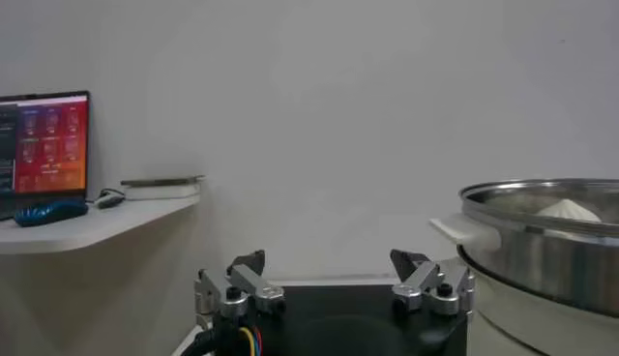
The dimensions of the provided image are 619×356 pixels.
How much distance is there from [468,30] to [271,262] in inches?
24.64

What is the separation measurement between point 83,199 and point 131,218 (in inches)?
11.29

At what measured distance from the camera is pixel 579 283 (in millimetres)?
246

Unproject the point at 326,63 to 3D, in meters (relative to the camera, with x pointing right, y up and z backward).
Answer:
(0.028, 0.239, -0.647)

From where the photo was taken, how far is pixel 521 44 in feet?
1.995

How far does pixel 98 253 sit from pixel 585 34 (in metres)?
1.123

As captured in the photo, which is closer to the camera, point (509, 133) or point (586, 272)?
point (586, 272)

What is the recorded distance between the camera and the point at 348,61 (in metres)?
0.643

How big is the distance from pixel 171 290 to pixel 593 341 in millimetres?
748

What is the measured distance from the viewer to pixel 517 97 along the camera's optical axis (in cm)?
61.9

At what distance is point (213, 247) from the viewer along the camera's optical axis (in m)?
0.716

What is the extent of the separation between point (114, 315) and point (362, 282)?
0.599 meters

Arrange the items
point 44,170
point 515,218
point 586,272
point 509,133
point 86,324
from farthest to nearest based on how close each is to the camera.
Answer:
point 86,324 > point 44,170 > point 509,133 > point 515,218 > point 586,272

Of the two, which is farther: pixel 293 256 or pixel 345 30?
pixel 293 256

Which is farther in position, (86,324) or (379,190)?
(86,324)

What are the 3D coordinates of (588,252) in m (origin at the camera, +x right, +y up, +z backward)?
(0.211, -0.055, -0.241)

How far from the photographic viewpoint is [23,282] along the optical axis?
763mm

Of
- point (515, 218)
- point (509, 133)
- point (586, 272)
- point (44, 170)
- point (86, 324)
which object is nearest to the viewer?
point (586, 272)

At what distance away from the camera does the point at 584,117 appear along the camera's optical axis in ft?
2.008

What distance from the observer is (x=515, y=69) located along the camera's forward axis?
614 millimetres

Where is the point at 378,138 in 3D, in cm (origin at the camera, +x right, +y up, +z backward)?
(13.6, 8.7, -65.4)

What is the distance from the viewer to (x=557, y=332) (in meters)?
0.263

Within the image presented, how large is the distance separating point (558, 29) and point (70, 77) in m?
1.014
